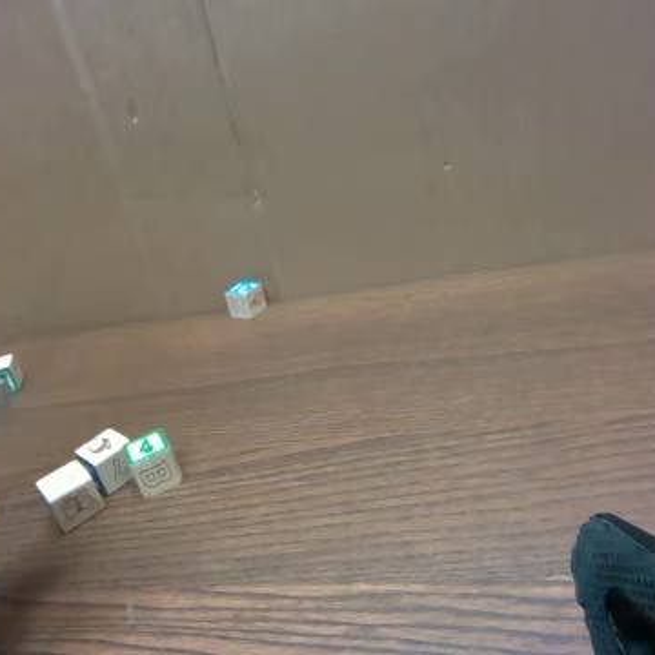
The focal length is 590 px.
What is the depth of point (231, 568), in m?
0.33
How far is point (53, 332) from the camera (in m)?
0.74
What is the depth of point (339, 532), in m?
0.34
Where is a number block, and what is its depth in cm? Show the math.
Pixel: (150, 455)
Edges: (141, 436), (165, 489)
Size in pixels = √((165 − 141)² + (489 − 436)²) = 58 px
True size ≈ 4.0 cm
Distance = focal length × true size ÷ size in pixels = 590 × 4.0 ÷ 58 = 40.7 cm
